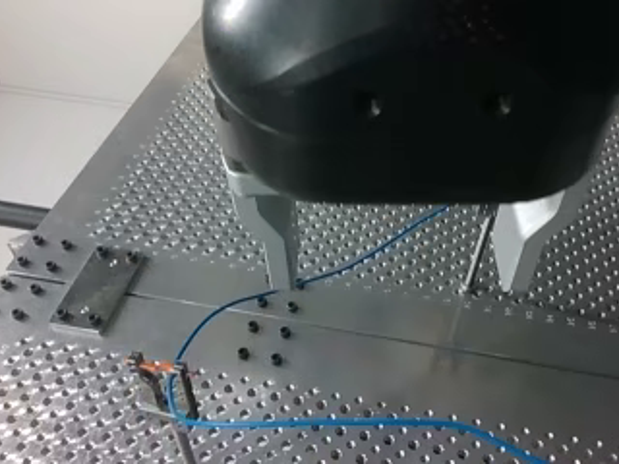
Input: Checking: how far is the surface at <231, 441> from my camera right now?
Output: about 47.1 centimetres
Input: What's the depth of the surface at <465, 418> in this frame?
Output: about 48.1 centimetres
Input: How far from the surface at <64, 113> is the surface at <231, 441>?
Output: about 175.5 centimetres
